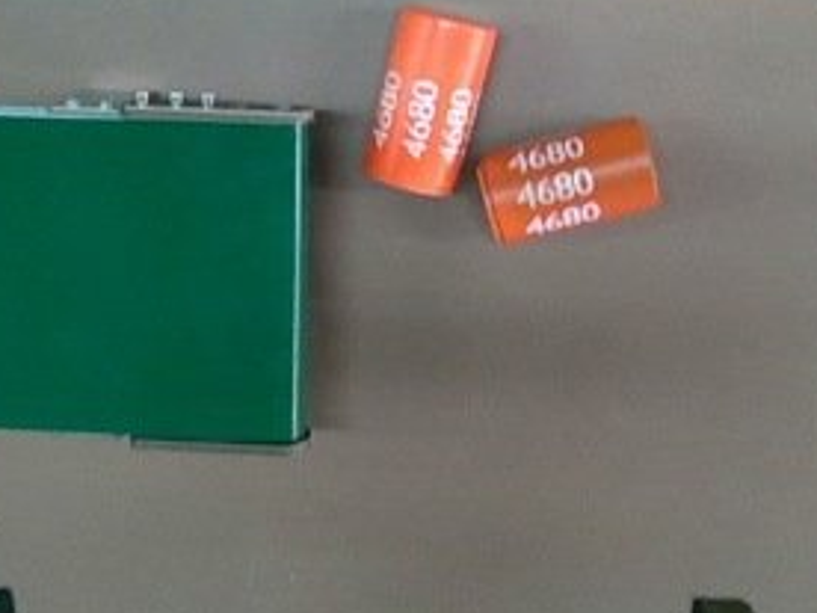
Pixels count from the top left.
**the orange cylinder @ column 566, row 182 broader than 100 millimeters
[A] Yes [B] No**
B

